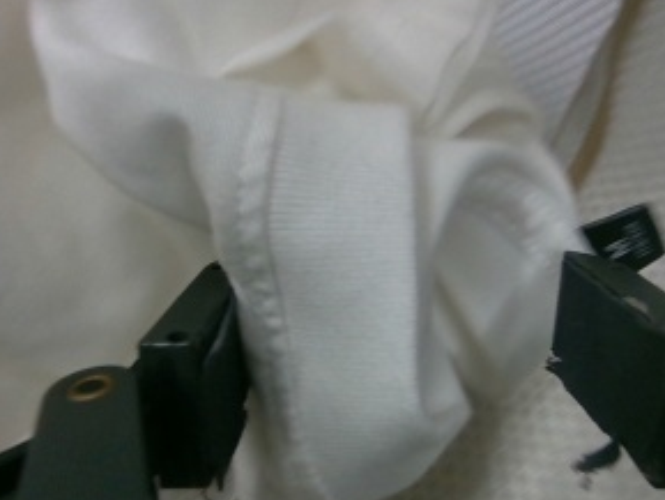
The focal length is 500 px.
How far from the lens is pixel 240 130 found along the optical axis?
0.271 feet

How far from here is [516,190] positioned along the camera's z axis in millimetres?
95

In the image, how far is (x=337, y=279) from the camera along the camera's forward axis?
0.079 meters

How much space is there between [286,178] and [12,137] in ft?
0.377

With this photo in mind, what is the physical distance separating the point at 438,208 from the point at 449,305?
0.70 inches

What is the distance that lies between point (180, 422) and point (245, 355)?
0.016 meters

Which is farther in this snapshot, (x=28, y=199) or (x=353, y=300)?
(x=28, y=199)

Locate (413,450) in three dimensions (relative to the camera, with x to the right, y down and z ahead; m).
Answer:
(0.013, 0.032, 0.080)

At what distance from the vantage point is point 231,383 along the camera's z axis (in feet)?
0.257

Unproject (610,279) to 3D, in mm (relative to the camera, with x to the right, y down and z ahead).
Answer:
(46, 5, 79)

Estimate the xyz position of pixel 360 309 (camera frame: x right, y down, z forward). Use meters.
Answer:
(0.005, 0.009, 0.079)

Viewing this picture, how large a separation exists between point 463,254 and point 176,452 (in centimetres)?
5.7

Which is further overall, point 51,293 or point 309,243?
point 51,293

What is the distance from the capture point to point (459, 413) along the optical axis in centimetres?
8.4

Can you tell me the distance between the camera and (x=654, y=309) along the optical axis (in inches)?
2.72

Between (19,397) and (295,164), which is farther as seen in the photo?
(19,397)

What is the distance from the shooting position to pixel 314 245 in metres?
0.079

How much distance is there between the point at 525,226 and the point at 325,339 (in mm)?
46

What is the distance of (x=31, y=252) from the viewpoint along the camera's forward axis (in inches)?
5.40

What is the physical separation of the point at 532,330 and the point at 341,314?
0.042 metres

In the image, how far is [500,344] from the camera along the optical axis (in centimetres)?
9.2
